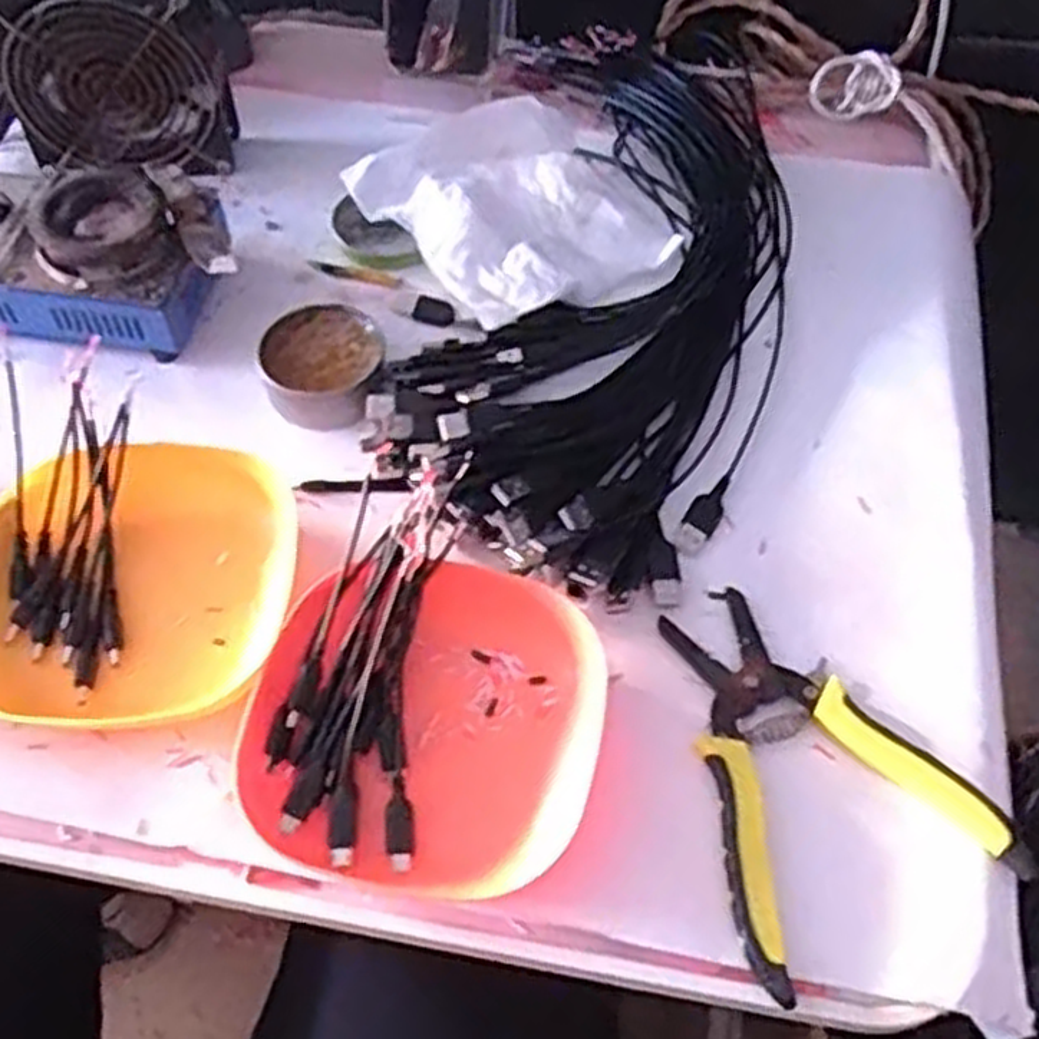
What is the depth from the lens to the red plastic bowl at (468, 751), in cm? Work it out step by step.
Edge pixels: (239, 732), (603, 730)
Physical span across the view: about 15.1 cm
Apparent span = sqrt((603 - 239)^2 + (732 - 730)^2) = 364 px
Focal length: about 1040 px
Distance from the camera = focal length * physical span / apparent span = 1040 * 15.1 / 364 = 43.1 cm
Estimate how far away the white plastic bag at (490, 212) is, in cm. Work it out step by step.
Edge pixels: (341, 173), (678, 264)
Physical span across the view: about 20.2 cm
Apparent span = sqrt((678 - 341)^2 + (264 - 173)^2) = 349 px
Distance from the camera = focal length * physical span / apparent span = 1040 * 20.2 / 349 = 60.2 cm
